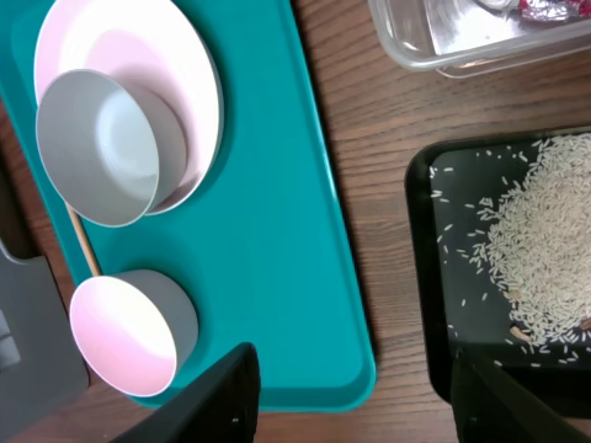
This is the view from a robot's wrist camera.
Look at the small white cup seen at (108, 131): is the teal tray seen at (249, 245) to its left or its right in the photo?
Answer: right
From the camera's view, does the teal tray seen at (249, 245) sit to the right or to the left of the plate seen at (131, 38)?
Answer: right
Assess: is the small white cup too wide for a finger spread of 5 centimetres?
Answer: yep
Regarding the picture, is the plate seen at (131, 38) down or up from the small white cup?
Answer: up
